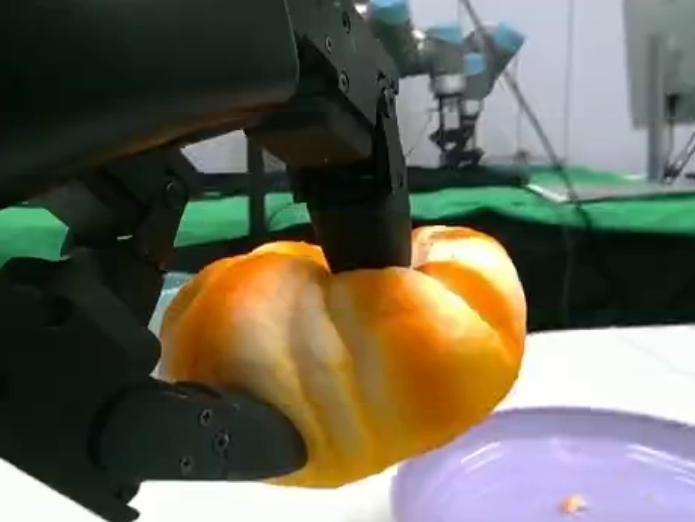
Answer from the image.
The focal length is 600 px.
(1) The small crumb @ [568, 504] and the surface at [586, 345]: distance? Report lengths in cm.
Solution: Straight line: 28.3 centimeters.
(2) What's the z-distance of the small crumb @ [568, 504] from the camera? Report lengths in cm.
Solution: The depth is 29.3 centimeters.
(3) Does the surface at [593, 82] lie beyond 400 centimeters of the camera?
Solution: No.
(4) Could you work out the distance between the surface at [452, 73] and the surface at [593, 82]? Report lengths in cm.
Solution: Somewhere around 102.2 centimeters.
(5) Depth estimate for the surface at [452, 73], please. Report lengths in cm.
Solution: 131.2 centimeters from the camera.
